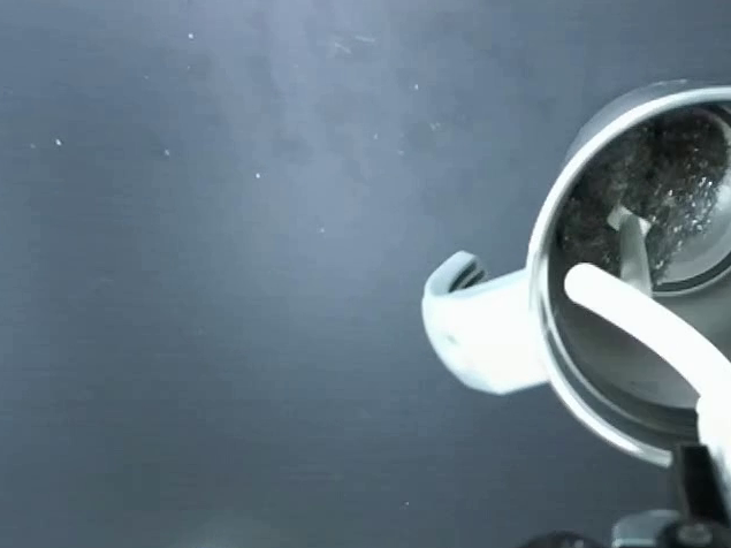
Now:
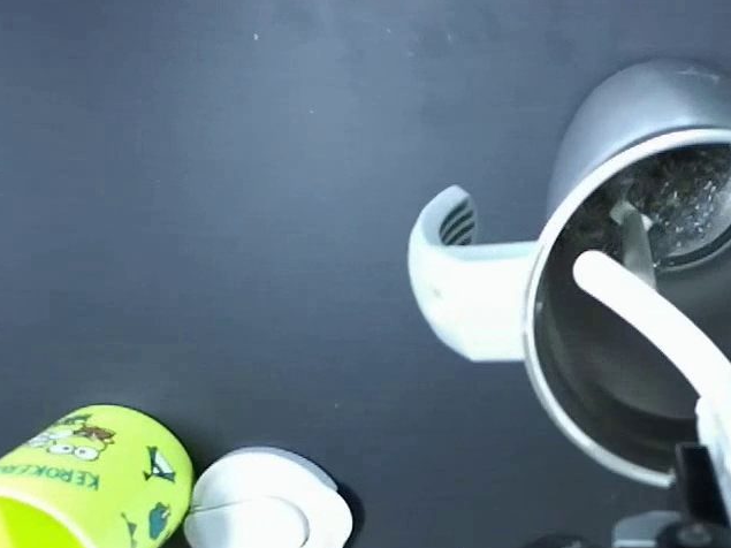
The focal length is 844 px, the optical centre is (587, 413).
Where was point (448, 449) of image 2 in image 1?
[524, 521]
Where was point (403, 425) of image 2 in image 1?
[476, 507]
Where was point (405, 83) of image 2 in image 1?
[403, 179]
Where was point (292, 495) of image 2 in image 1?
out of view
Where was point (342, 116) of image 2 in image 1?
[352, 225]
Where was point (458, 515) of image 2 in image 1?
out of view
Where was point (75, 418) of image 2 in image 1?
out of view
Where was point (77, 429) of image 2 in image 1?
out of view
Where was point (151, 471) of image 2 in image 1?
out of view
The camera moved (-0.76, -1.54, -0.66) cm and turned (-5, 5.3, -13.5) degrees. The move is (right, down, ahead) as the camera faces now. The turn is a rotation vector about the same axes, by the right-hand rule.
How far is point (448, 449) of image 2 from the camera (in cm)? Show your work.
Match in image 1: (524, 521)
Lens distortion: small
Corrected for the turn = (524, 521) rotated by (5, -5.3, 13.5) degrees = (431, 421)
Shift in y = 421 - 449 = -28 px
Pixels from centre = 421 - 413 = 8 px
Depth = (focal length · move down - pixels from centre · move ahead) / shift = (844 · (-1.54) - 8 · (-0.66)) / (-28) = (-1299.76 - (-5.28)) / (-28) = -1294.48 / (-28) = 46.2 cm
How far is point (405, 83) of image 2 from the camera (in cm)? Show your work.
Match in image 1: (403, 179)
Lens distortion: small
Corrected for the turn = (403, 179) rotated by (5, -5.3, 13.5) degrees = (385, 43)
Shift in y = 43 - 83 = -40 px
Pixels from centre = 43 - 413 = -370 px
Depth = (focal length · move down - pixels from centre · move ahead) / shift = (844 · (-1.54) - (-370) · (-0.66)) / (-40) = (-1299.76 - 244.2) / (-40) = -1543.96 / (-40) = 38.6 cm
